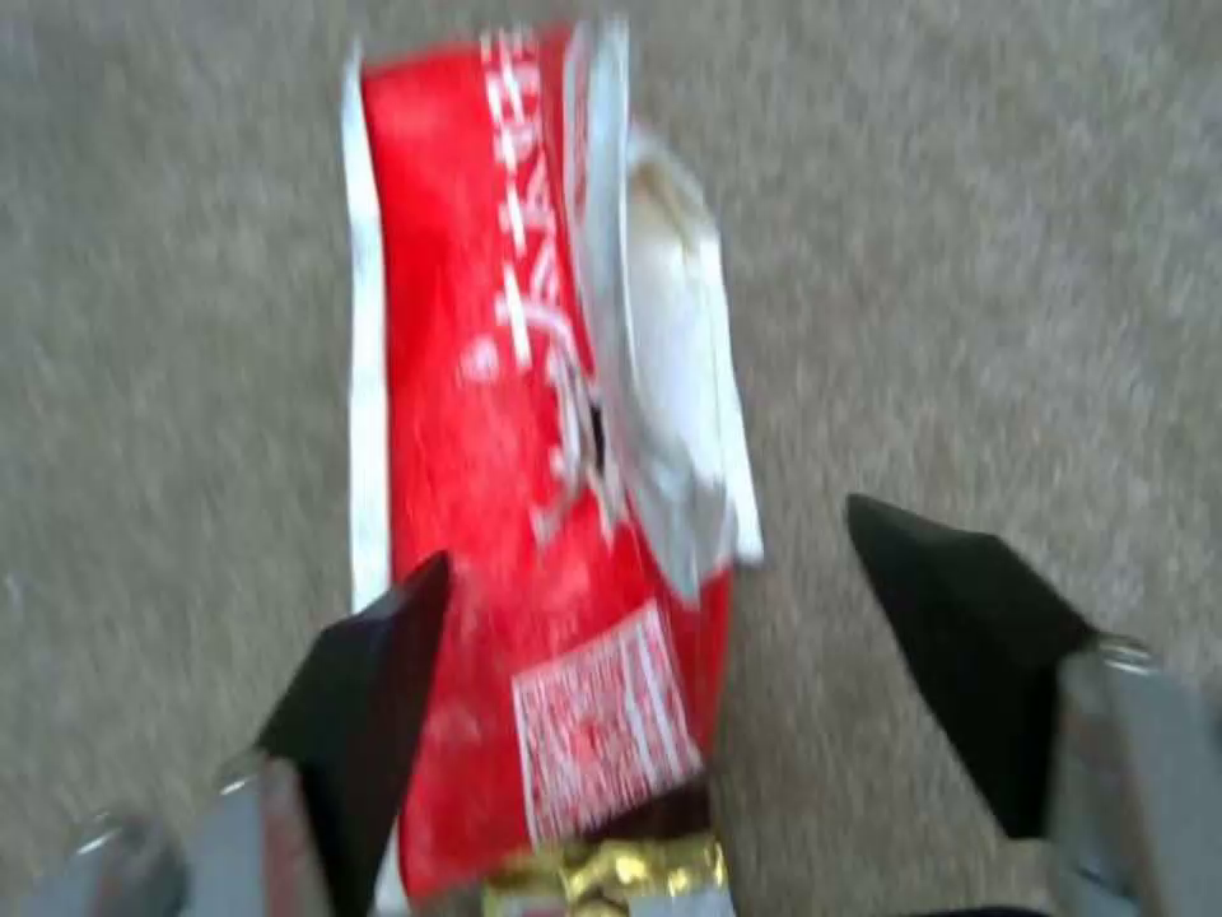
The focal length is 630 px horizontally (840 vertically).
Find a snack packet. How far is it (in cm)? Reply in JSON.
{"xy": [549, 415], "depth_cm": 13.4}
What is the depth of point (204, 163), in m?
0.158
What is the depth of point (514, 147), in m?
0.154
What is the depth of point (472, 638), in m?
0.125
